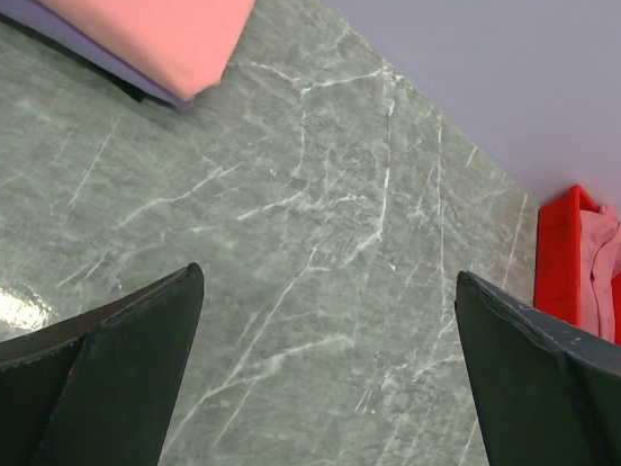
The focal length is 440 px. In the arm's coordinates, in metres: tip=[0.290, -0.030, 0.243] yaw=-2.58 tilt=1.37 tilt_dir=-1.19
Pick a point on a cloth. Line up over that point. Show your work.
Cloth: pixel (170, 12)
Where the gripper would land: (126, 350)
Error right in the picture ≈ -0.039 m, ignoring height (the point only appears right of the landing spot because of the viewpoint)
Error up in the picture ≈ 0.233 m
Picture right, in the arm's axes = (cos(yaw), sin(yaw)) = (cos(-2.58), sin(-2.58)) = (-0.846, -0.533)
Picture up, in the arm's axes = (-sin(yaw), cos(yaw)) = (0.533, -0.846)
Move = error right * picture right + error up * picture up = -0.039 * (-0.846, -0.533) + 0.233 * (0.533, -0.846) = (0.157, -0.176) m
Goal = tip + move = (0.290, -0.030) + (0.157, -0.176) = (0.447, -0.206) m
Length of the move = sqrt(0.157^2 + (-0.176)^2) = 0.236 m
Already lined up (within 0.02 m)? 0.236 >= 0.02, so no
